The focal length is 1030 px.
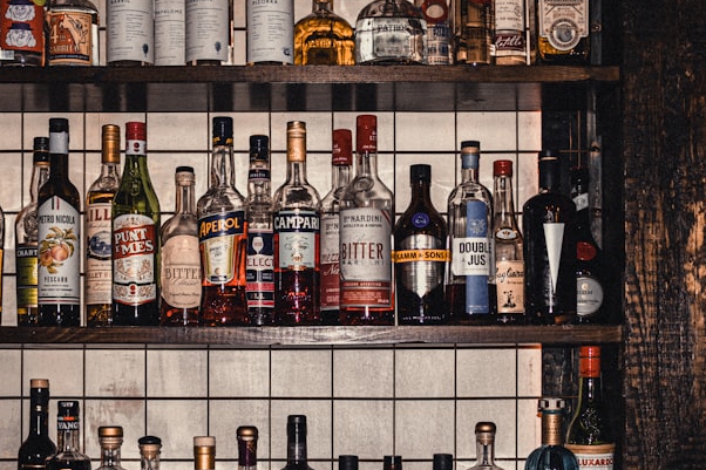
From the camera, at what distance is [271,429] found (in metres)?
2.07

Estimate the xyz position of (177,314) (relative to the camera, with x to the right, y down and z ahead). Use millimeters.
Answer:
(-306, 139, 1802)

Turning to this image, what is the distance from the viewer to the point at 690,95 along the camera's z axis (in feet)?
5.61

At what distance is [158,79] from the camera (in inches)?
68.3

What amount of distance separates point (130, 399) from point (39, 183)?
0.46 meters

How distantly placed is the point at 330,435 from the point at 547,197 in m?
0.64

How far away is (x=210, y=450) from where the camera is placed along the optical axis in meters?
1.75

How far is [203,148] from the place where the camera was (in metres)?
2.10

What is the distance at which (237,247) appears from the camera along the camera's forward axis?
1.81m

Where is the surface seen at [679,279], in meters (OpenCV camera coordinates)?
(0.54, 0.07, 1.70)

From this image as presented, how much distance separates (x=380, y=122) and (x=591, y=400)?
688 mm

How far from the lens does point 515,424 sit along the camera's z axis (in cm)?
208

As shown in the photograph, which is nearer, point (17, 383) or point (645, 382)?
point (645, 382)

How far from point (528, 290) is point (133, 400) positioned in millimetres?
821

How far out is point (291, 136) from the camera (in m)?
1.82

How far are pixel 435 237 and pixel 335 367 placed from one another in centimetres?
38

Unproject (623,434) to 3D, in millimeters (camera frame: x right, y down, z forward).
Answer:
(445, 328, 1698)

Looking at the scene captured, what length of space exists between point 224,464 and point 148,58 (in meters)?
0.81

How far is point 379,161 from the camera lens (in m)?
2.10

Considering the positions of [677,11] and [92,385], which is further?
[92,385]
